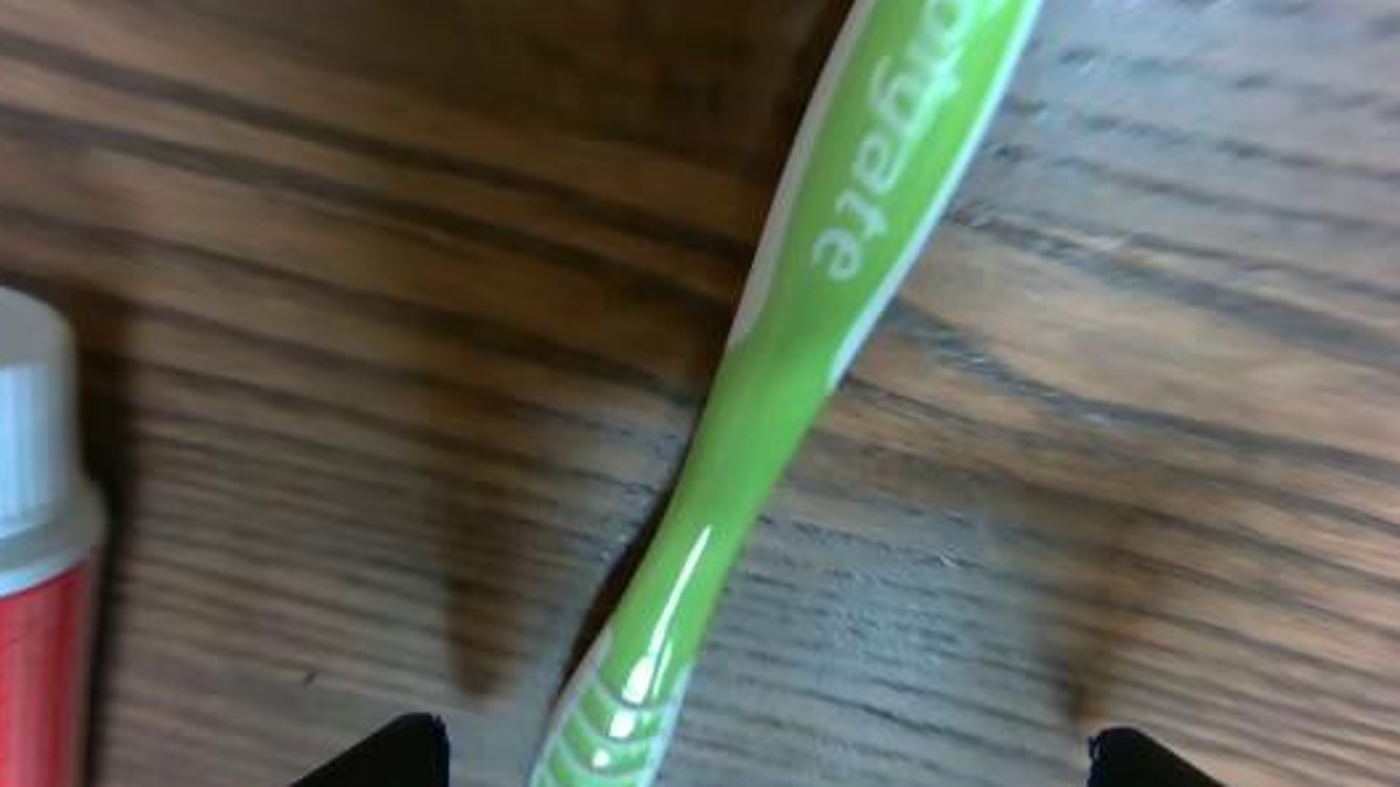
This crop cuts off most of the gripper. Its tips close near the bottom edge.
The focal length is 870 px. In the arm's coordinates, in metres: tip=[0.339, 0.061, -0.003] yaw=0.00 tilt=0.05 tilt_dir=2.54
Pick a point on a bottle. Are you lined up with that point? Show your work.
Bottle: pixel (11, 503)
Spot straight below the gripper: (768, 710)
Offset right in the picture ≈ -0.069 m
Offset up in the picture ≈ 0.033 m
Picture right, in the arm's axes = (cos(yaw), sin(yaw)) = (cos(0.00), sin(0.00)) = (1.000, 0.000)
Picture up, in the arm's axes = (-sin(yaw), cos(yaw)) = (0.000, 1.000)
Move = offset right × picture right + offset up × picture up = -0.069 × (1.000, 0.000) + 0.033 × (0.000, 1.000) = (-0.069, 0.033) m
Target = tip + move = (0.339, 0.061) + (-0.069, 0.033) = (0.270, 0.094) m
Length of the move = √((-0.069)² + 0.033²) = 0.076 m
Lined up (within 0.02 m)? 0.076 ≥ 0.02, so no
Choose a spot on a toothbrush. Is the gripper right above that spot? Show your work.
Toothbrush: pixel (939, 22)
Spot straight below the gripper: (768, 710)
Offset right in the picture ≈ 0.013 m
Offset up in the picture ≈ 0.073 m
Picture right, in the arm's axes = (cos(yaw), sin(yaw)) = (cos(0.00), sin(0.00)) = (1.000, 0.000)
Picture up, in the arm's axes = (-sin(yaw), cos(yaw)) = (0.000, 1.000)
Move = offset right × picture right + offset up × picture up = 0.013 × (1.000, 0.000) + 0.073 × (0.000, 1.000) = (0.013, 0.073) m
Target = tip + move = (0.339, 0.061) + (0.013, 0.073) = (0.352, 0.134) m
Length of the move = √(0.013² + 0.073²) = 0.074 m
Lined up (within 0.02 m)? 0.074 ≥ 0.02, so no
